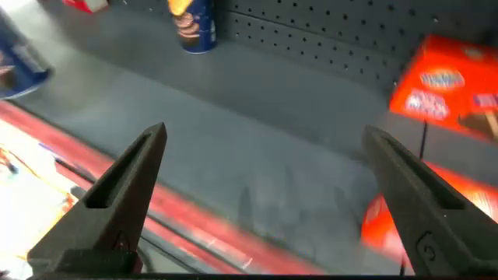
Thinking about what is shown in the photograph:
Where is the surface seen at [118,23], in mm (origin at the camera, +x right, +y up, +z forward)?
(-257, 231, 506)

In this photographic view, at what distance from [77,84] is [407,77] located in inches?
19.41

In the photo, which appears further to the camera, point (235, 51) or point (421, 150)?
point (235, 51)

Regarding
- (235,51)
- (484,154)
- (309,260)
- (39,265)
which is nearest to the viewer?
(39,265)

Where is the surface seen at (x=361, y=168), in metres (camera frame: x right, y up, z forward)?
(0.144, -0.037, 0.319)

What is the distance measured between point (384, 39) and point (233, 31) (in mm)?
254

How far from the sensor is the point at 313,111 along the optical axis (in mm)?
374

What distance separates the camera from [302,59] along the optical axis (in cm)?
43.9

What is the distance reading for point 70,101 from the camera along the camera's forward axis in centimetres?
38.9

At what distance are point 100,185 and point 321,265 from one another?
0.787ft

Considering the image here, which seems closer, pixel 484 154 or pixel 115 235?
pixel 115 235

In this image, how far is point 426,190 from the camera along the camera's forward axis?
0.275ft

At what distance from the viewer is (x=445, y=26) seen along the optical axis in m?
0.316

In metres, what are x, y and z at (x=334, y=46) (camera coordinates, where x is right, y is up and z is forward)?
(0.138, 0.147, 0.401)

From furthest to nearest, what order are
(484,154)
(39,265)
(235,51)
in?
(235,51), (484,154), (39,265)

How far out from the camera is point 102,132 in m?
0.357

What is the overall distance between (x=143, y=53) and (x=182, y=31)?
8.7cm

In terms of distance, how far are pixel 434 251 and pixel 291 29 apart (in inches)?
15.89

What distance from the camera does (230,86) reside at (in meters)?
0.406

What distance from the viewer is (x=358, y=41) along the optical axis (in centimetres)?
38.0

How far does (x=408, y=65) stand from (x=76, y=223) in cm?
43.3

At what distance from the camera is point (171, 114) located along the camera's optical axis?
37.6 cm

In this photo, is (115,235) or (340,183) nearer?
(115,235)
